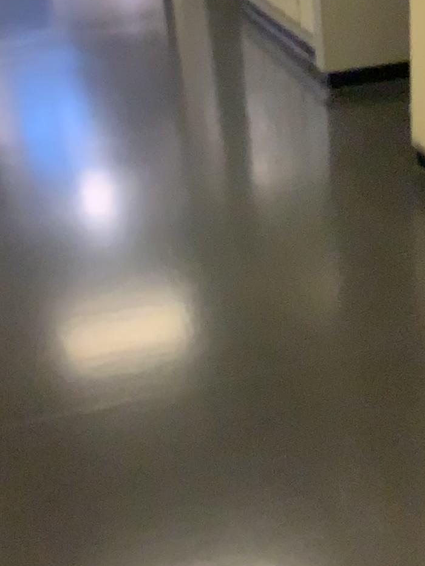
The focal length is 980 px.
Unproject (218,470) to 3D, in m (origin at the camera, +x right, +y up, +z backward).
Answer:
(0.02, -0.44, -2.33)

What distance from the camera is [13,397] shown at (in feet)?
8.87

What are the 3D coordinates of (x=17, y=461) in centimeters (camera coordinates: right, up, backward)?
(-47, -43, -245)

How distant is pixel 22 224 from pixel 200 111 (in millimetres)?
1358

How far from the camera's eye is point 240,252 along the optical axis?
11.1 ft

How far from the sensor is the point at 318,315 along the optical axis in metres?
2.93

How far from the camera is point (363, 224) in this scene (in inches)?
137

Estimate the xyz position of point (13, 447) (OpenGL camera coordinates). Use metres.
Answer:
(-0.49, -0.41, -2.50)

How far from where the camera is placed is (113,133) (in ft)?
15.2

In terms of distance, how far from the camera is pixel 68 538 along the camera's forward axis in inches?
85.7

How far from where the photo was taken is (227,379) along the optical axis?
267 centimetres

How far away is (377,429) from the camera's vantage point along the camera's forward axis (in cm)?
240

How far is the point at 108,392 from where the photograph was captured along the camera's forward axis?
105 inches
